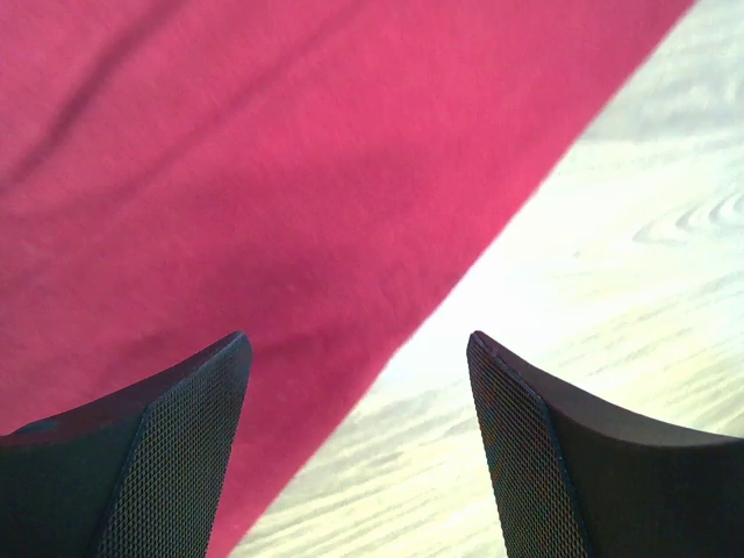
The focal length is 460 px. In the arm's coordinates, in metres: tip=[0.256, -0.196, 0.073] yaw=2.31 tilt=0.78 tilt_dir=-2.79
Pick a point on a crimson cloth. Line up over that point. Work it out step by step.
Crimson cloth: pixel (283, 171)
Spot straight below the gripper: (314, 307)
Gap right in the picture ≈ -0.013 m
Gap up in the picture ≈ 0.059 m
Picture right, in the arm's axes = (cos(yaw), sin(yaw)) = (cos(2.31), sin(2.31)) = (-0.674, 0.739)
Picture up, in the arm's axes = (-sin(yaw), cos(yaw)) = (-0.739, -0.674)
Move = gap right × picture right + gap up × picture up = -0.013 × (-0.674, 0.739) + 0.059 × (-0.739, -0.674) = (-0.035, -0.049) m
New position = tip + move = (0.256, -0.196) + (-0.035, -0.049) = (0.221, -0.245) m
Distance to move = √((-0.035)² + (-0.049)²) = 0.060 m
Lined up to begin with (within 0.02 m)? 0.060 ≥ 0.02, so no
